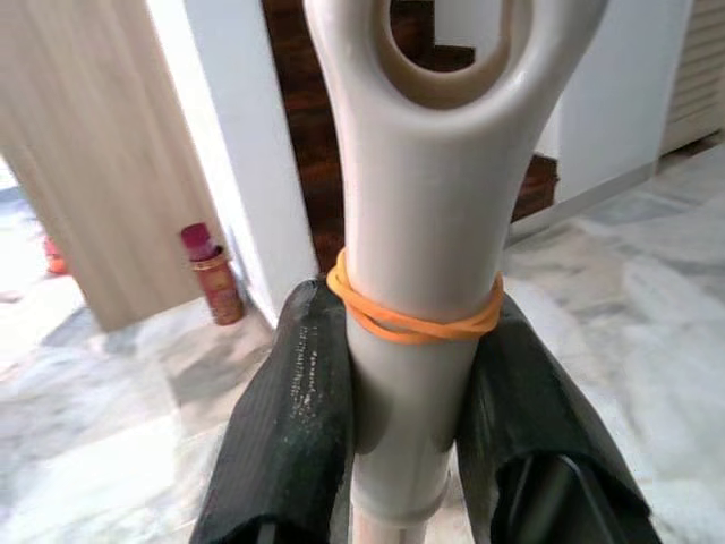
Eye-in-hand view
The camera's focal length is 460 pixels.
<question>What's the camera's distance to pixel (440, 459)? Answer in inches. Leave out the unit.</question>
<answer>3.4</answer>
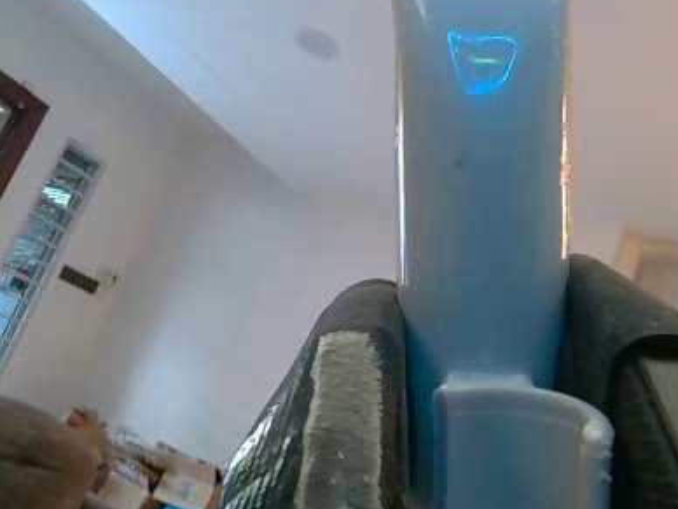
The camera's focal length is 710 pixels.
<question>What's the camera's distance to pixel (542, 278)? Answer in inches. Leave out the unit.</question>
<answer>3.2</answer>
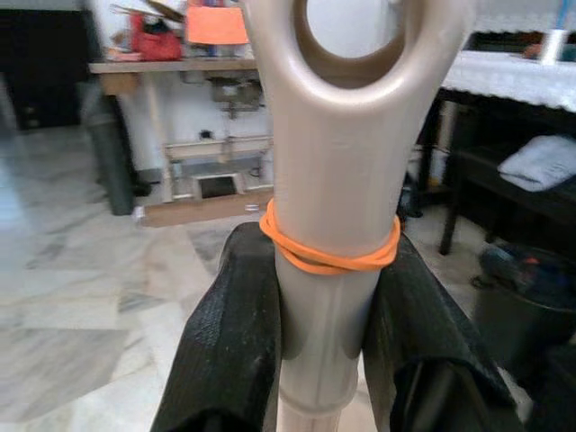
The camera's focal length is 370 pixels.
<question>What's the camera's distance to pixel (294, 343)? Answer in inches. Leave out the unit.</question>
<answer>3.1</answer>
